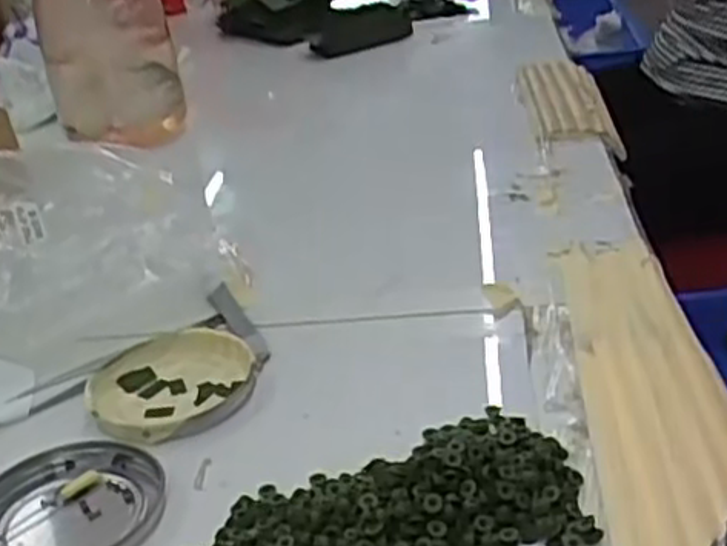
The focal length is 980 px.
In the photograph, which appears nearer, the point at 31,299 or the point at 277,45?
the point at 31,299

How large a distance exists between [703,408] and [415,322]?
15.3cm

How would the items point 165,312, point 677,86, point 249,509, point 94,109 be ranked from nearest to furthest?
point 249,509 → point 165,312 → point 94,109 → point 677,86

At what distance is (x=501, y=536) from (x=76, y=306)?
28.3 cm

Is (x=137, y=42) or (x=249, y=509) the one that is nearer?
(x=249, y=509)

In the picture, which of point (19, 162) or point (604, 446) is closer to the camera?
point (604, 446)

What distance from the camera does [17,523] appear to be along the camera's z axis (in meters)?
0.401

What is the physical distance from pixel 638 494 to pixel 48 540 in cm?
23.2

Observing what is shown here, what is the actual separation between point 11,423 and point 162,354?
7.9 centimetres

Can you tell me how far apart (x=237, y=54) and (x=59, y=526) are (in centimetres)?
96.0

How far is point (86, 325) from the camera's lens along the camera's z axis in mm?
532

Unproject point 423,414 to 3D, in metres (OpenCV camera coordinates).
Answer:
(0.031, 0.072, 0.499)

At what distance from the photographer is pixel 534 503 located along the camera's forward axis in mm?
361

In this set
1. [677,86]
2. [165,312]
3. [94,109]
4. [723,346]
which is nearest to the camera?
[165,312]

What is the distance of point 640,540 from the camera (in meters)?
0.345

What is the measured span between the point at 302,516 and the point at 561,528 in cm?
9.6

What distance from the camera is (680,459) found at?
39.2 cm

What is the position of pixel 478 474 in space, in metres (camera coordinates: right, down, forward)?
(0.044, 0.077, 0.370)

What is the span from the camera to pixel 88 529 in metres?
0.393

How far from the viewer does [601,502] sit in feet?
1.192

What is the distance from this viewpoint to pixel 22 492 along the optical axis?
16.47 inches

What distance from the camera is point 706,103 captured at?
1281 millimetres

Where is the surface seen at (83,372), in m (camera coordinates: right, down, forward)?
(-0.139, 0.050, 0.491)
